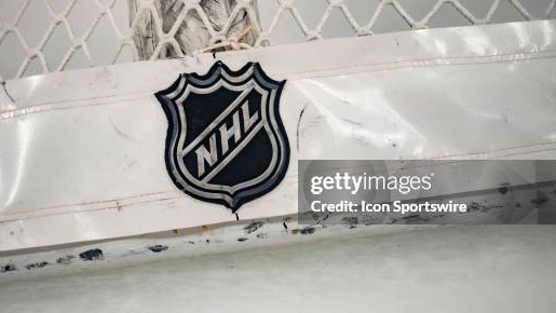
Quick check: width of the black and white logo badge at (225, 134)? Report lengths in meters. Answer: Approx. 0.136 meters.
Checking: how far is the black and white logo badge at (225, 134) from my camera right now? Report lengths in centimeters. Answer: Approx. 89.4 centimeters.
